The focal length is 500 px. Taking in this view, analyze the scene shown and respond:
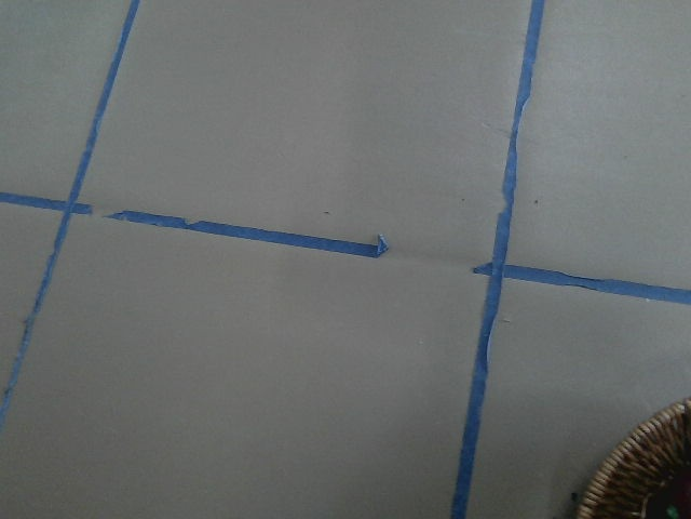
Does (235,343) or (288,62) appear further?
(288,62)

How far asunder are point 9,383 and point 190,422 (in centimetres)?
18.3

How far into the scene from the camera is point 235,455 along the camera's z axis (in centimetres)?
38.6

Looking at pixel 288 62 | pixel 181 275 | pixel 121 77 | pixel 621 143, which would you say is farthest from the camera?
pixel 121 77

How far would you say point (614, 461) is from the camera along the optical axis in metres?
0.292

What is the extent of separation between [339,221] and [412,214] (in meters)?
0.061

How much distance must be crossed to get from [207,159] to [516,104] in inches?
10.71

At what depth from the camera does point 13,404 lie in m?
0.438

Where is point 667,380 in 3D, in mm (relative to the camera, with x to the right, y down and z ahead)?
(217, 83, 336)

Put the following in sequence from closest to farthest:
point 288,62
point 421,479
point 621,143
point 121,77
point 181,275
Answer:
point 421,479 → point 621,143 → point 181,275 → point 288,62 → point 121,77

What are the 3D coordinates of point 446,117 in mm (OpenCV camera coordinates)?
(83, -117, 416)

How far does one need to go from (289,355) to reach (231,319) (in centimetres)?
5.9

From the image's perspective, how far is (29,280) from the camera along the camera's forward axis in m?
0.465

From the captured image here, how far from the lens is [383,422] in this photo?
369 mm

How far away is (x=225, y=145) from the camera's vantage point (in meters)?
0.456

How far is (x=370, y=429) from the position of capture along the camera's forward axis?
37.0 cm

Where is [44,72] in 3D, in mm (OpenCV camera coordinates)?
(-319, -195, 525)

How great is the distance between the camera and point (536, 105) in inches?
15.83

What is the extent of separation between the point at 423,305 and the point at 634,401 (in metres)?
0.156

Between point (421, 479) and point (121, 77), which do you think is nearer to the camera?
point (421, 479)

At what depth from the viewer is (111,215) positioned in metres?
0.463

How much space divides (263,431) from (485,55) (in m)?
0.357

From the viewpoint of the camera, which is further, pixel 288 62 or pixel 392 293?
pixel 288 62
